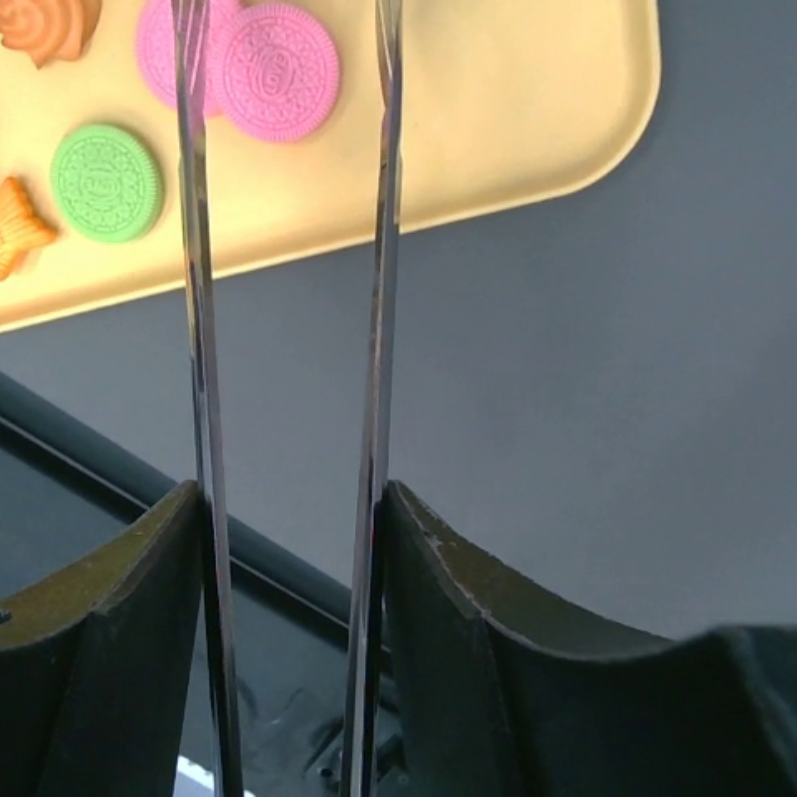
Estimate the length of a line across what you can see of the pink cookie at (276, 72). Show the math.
True size: about 4.4 cm
Opposite edges: (214, 86), (338, 59)
Size in the image = sqrt((338 - 214)^2 + (86 - 59)^2) = 127 px
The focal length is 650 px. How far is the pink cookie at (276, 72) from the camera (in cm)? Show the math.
Depth = focal length * true size / size in the image = 650 * 4.4 / 127 = 22.5 cm
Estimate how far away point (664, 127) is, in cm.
22.2
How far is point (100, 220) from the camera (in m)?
0.25
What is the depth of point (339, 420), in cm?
28.1
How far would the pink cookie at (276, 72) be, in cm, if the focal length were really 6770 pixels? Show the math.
Depth = focal length * true size / size in the image = 6770 * 4.4 / 127 = 234.6 cm
